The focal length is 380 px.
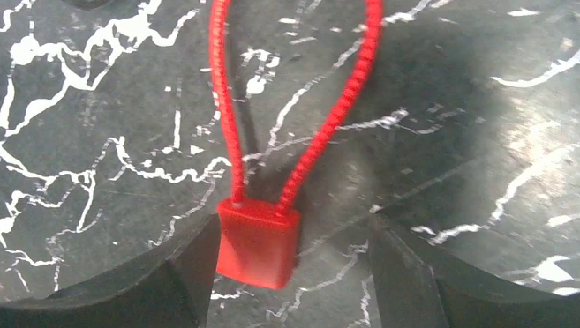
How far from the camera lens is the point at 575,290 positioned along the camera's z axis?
0.13 m

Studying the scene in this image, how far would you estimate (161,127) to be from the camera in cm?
17.8

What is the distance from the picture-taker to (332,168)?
15.3 cm

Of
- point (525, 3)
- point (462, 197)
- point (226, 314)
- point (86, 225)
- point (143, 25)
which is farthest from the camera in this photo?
point (86, 225)

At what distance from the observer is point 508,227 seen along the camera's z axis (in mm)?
135

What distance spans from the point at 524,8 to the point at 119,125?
0.17 m

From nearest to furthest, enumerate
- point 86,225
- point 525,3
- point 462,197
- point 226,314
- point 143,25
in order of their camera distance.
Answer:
point 525,3, point 462,197, point 143,25, point 226,314, point 86,225

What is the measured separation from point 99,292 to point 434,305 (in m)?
0.07

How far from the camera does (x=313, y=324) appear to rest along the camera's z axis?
17.4 cm

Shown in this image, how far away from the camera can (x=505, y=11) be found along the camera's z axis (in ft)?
0.40

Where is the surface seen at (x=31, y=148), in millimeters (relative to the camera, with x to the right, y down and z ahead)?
(-143, -8, 213)

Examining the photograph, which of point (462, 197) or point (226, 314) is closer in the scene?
point (462, 197)

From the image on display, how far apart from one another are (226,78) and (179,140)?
0.126ft

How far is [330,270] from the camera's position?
0.539ft

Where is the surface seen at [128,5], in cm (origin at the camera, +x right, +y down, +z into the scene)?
(-7.1, -6.9, 17.0)

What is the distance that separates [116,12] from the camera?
17.3 centimetres

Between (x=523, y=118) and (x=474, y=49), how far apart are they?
0.093 ft

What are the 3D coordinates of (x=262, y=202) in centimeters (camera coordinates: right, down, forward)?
(-1.2, 1.7, 16.5)

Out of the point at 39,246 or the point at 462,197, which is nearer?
the point at 462,197

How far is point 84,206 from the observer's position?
0.21m

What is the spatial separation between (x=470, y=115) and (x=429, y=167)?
2.3 cm

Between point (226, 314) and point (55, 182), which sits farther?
point (55, 182)

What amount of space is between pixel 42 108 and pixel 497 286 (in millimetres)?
221
